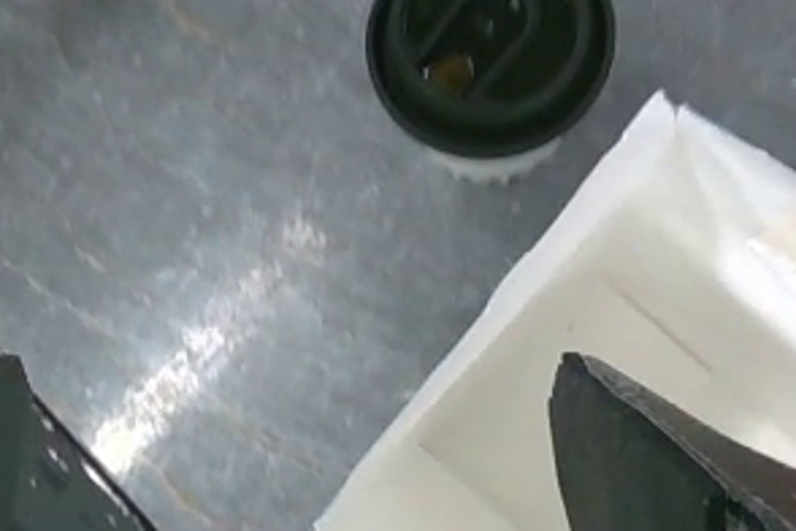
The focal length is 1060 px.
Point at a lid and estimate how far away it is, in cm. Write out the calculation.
Pixel: (488, 33)
Edges: (369, 40), (613, 40)
Apparent size = 613 - 369 = 244 px
Real size ≈ 8.7 cm
Distance from the camera = focal length · real size / apparent size = 1060 · 8.7 / 244 = 37.8 cm
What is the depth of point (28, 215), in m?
0.53
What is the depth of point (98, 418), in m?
0.50
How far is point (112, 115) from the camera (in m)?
0.53
